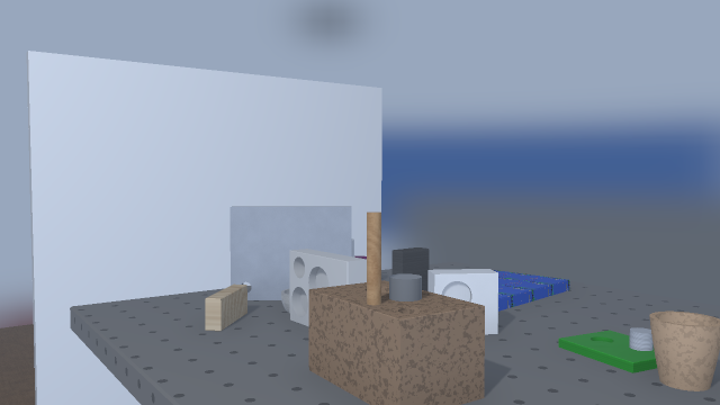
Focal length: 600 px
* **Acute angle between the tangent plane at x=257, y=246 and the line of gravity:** 0 degrees
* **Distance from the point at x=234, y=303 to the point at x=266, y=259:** 12.1 centimeters
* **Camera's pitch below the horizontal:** 3 degrees
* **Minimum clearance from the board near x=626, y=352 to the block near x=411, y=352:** 14.4 centimeters
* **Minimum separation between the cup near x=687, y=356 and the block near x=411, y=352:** 14.0 centimeters
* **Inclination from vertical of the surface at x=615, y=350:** 89 degrees
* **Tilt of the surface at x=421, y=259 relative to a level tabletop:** 90 degrees
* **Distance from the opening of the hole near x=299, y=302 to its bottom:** 1.2 centimeters
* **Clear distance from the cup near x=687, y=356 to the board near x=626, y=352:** 1.5 centimeters
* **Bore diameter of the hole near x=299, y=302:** 3.3 centimeters
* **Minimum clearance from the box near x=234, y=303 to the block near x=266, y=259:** 7.1 centimeters
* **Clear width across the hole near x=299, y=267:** 2.4 centimeters
